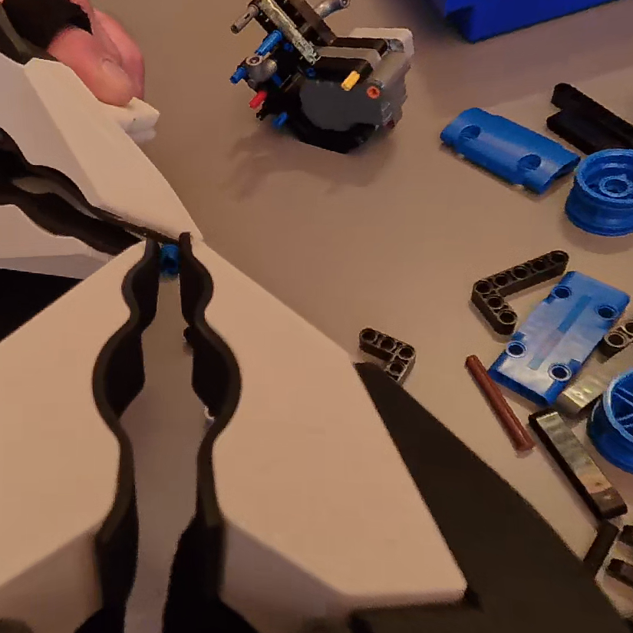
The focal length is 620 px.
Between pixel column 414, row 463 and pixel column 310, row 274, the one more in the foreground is pixel column 414, row 463.
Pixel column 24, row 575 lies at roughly six centimetres from the camera.
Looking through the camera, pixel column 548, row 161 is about thirty centimetres away.
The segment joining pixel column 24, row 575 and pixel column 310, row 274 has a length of twenty-four centimetres.
